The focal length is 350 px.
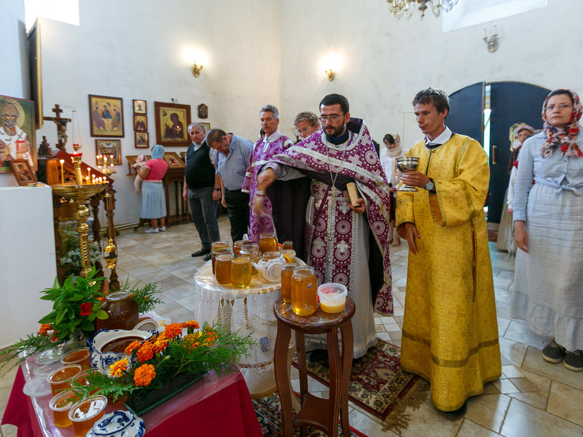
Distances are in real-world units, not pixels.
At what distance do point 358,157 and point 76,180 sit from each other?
2723mm

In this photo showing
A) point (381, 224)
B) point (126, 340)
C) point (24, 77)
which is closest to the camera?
point (126, 340)

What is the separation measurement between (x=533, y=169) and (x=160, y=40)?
26.0ft

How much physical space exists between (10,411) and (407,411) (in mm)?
2030

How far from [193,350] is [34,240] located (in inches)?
91.5

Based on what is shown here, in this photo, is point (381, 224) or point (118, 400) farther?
point (381, 224)

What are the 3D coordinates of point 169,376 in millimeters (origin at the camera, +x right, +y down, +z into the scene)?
(-454, 592, 1338)

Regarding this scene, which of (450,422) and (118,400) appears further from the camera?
(450,422)

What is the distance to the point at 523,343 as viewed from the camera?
2.85 metres

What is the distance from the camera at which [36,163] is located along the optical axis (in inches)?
129

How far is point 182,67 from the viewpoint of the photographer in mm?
8276

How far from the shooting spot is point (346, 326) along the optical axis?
5.01 feet

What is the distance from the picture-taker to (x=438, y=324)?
205cm

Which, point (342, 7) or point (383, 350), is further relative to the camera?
point (342, 7)

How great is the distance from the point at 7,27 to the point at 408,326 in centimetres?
390

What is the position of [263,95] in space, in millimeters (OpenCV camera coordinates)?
(-770, -3529, 10053)

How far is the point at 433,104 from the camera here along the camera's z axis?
202cm

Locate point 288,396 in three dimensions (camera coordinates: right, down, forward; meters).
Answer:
(-0.01, 0.86, 1.69)

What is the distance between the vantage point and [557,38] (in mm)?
5316

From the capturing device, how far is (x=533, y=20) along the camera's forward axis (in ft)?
18.1

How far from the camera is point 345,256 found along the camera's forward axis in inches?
98.0

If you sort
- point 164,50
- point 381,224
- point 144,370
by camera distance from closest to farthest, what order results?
1. point 144,370
2. point 381,224
3. point 164,50

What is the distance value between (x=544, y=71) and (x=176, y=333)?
6.82m
